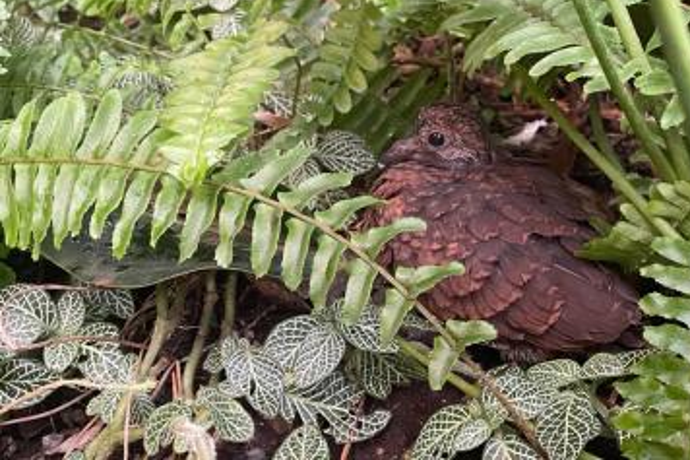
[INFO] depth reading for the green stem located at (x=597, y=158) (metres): 0.852
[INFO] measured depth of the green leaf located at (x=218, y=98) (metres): 0.775
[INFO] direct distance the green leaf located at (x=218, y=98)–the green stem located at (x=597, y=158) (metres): 0.188
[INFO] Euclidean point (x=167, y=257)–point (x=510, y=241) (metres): 0.169
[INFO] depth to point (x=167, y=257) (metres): 0.862
